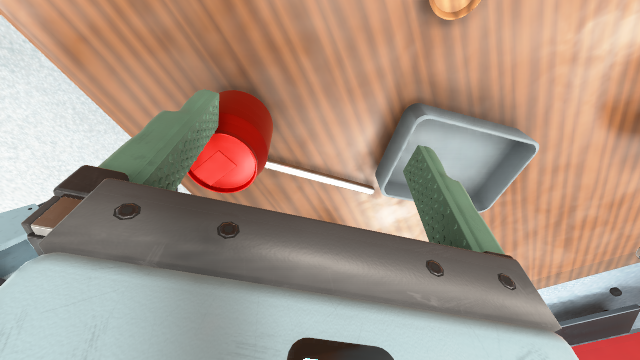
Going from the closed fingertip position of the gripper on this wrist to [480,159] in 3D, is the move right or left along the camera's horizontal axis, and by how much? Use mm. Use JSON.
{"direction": "right", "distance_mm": 147}

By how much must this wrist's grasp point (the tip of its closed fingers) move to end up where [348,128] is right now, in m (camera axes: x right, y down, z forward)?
(0.024, -0.018, 0.072)

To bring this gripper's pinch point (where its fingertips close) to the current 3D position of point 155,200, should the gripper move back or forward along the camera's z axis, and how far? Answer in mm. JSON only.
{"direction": "back", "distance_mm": 91}

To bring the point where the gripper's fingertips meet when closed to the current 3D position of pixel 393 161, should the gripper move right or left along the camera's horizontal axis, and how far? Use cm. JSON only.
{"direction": "right", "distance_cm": 5.9}

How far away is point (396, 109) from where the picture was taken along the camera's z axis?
21.5 cm

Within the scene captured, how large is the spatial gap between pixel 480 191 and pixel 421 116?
122 mm

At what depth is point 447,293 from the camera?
0.062 m

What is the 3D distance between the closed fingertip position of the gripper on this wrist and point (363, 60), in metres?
0.079

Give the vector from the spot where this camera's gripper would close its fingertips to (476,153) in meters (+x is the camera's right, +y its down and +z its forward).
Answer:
(0.141, 0.001, 0.090)

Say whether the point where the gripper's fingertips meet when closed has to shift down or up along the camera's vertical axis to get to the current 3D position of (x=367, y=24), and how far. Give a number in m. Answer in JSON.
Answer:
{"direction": "up", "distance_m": 0.078}

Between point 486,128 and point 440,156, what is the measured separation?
47 mm

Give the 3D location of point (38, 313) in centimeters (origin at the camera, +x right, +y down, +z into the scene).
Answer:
(-4.1, 1.9, 3.9)

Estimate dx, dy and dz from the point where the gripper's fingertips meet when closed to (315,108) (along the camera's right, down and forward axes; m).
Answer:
(-0.003, -0.031, 0.060)

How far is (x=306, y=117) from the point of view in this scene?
0.215 m

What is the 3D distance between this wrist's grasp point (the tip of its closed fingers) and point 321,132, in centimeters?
7.4

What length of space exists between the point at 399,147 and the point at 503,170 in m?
0.108

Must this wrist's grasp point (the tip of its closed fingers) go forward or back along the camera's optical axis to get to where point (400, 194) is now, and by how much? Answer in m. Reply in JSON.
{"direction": "forward", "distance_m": 0.086}

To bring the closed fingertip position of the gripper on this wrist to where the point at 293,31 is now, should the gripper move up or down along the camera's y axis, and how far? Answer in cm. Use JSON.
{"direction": "up", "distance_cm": 7.4}

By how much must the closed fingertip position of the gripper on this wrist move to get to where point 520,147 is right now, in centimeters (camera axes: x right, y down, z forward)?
(16.9, -0.2, 7.5)

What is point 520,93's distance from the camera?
21.2cm
